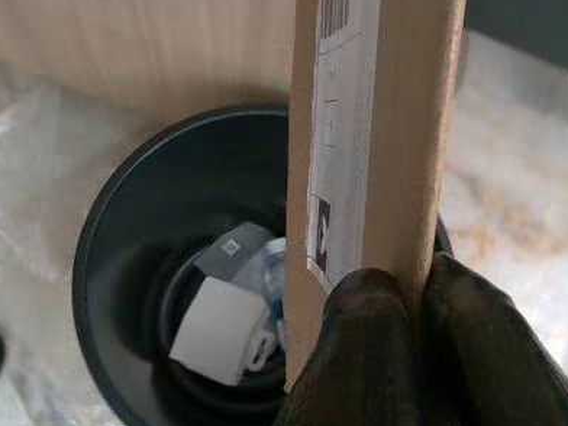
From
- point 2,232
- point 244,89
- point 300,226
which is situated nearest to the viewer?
point 300,226

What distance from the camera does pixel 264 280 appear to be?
2.232 ft

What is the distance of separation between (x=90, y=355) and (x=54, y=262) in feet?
1.00

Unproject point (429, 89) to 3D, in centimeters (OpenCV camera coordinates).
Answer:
(2.1, -1.8, 8.6)

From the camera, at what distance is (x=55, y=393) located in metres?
0.67

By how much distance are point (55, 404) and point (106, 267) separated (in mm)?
265

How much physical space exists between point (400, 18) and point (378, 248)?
4.2 centimetres

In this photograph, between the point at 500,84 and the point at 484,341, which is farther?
the point at 500,84

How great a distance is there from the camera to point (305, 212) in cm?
18.8

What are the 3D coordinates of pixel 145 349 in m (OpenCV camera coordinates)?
(-0.133, 0.132, 0.568)

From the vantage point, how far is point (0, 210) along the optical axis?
0.71 m

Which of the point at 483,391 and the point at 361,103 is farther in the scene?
the point at 361,103

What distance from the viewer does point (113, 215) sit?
18.92 inches

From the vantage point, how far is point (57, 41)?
0.60m

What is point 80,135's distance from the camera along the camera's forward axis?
0.74 metres

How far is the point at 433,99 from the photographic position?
8.5 cm

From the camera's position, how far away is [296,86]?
21.2 centimetres

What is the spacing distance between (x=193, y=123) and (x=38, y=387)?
375mm

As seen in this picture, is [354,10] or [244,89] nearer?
[354,10]

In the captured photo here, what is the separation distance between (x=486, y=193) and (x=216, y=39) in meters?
0.47

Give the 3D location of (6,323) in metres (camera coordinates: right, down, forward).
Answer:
(-0.315, 0.127, 0.678)

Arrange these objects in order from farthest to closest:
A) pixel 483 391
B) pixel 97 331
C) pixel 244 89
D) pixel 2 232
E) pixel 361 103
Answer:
pixel 2 232 → pixel 244 89 → pixel 97 331 → pixel 361 103 → pixel 483 391

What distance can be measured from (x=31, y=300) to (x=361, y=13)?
2.130ft
